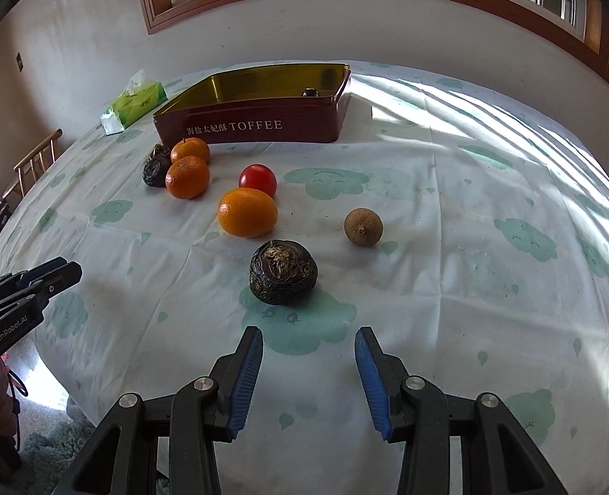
Find the distance between the surface at [335, 210] and the camera. (Unit: inches) Tell me briefly. -> From the lens, the surface at [335, 210] is about 8 in away.
need distance the surface at [201, 238] to the surface at [361, 323]
(Unit: inches) Tell me briefly. -> The surface at [201, 238] and the surface at [361, 323] are 5 in apart.
From this vantage point, how far off is the surface at [190, 413]? (Unit: inches) Tell me briefly. -> The surface at [190, 413] has a depth from the camera of 2 in.
need distance the surface at [335, 210] to the surface at [164, 350]
(Unit: inches) Tell me briefly. -> The estimated distance from the surface at [164, 350] to the surface at [335, 210] is 6 in.
How far is the surface at [175, 323] from where the picture was taken? (Unit: inches) Tell me briefly. -> The surface at [175, 323] lies at roughly 6 in from the camera.
